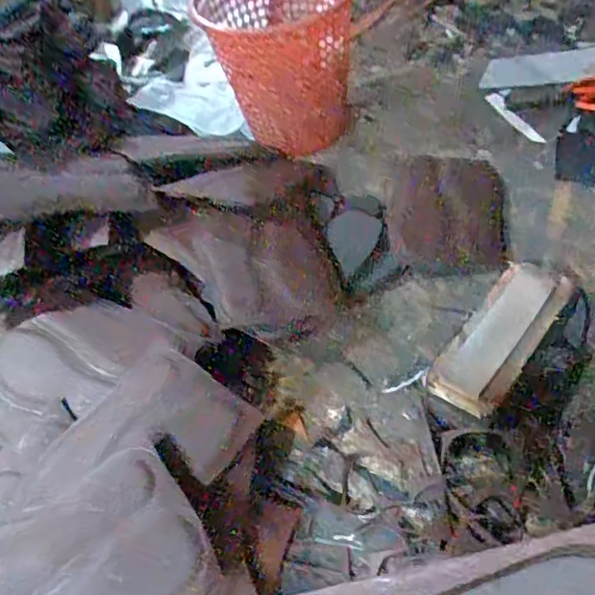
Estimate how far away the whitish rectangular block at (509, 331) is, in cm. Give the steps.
Edge pixels: (547, 269), (452, 405)
Actual span ≈ 19.9 cm
Span in pixels = √((547 − 452)² + (405 − 269)²) = 166 px
Focal length ≈ 580 px
Depth = focal length × actual span ÷ span in pixels = 580 × 19.9 ÷ 166 = 69.5 cm
